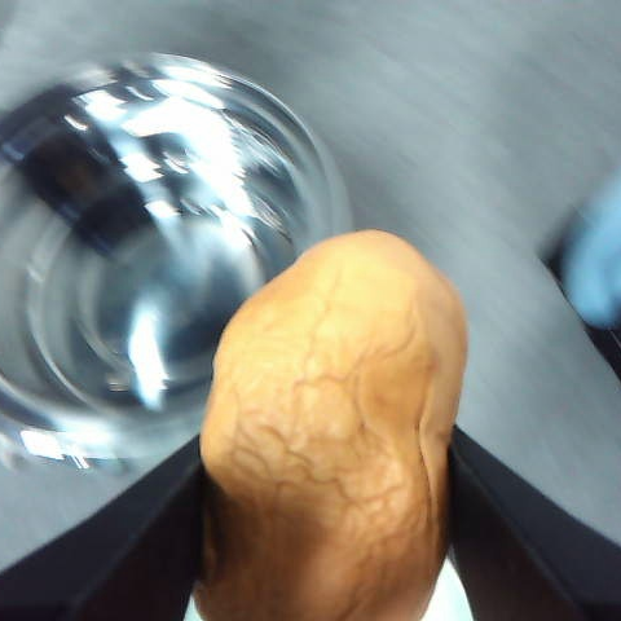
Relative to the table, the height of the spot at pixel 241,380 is 33.5 centimetres.
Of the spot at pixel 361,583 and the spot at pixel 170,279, the spot at pixel 170,279 is lower.
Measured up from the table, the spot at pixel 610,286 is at 4.3 centimetres.
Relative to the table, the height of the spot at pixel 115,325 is 3.0 centimetres.
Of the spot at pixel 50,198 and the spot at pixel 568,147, the spot at pixel 50,198 is higher.
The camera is 43.4 centimetres above the table.
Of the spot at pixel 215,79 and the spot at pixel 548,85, the spot at pixel 548,85 is lower.
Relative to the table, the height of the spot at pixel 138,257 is 1.9 centimetres.
